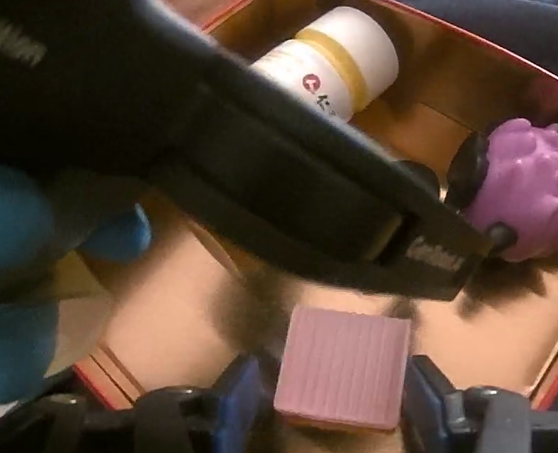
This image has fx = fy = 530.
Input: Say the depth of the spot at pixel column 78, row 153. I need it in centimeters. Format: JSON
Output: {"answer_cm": 7.0}
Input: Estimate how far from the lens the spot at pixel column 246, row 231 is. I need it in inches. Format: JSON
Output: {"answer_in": 2.9}
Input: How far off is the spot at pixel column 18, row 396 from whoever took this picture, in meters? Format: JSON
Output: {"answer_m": 0.096}
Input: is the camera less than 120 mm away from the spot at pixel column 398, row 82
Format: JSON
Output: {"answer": false}
